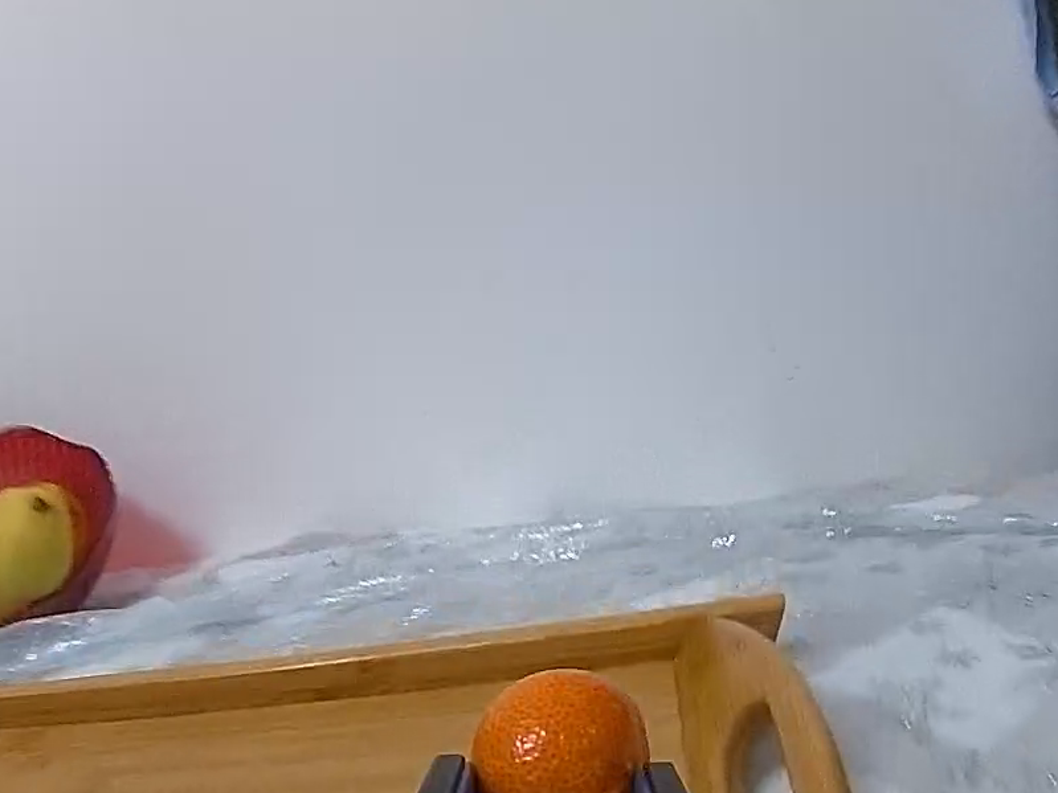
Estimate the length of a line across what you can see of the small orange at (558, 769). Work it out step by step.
Physical span ≈ 2.2 cm
Edges: (472, 747), (631, 789)
Span in pixels = sqrt((631 - 472)^2 + (789 - 747)^2) = 164 px
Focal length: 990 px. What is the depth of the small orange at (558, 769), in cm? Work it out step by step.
Distance from the camera = focal length * physical span / span in pixels = 990 * 2.2 / 164 = 13.3 cm
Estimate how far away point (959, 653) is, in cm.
35.0
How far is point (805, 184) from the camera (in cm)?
62.4
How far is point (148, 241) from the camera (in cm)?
66.5
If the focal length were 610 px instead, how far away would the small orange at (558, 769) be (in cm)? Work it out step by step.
Distance from the camera = focal length * physical span / span in pixels = 610 * 2.2 / 164 = 8.2 cm
